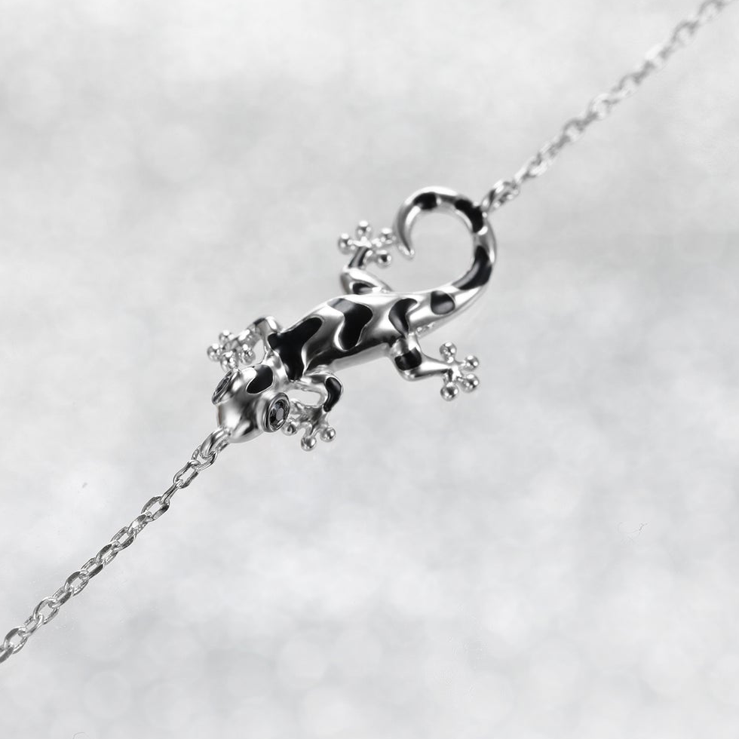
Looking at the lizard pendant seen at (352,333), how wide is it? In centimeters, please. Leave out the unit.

1.3

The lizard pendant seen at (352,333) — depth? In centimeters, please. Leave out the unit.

12.8

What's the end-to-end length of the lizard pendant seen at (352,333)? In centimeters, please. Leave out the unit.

2.2

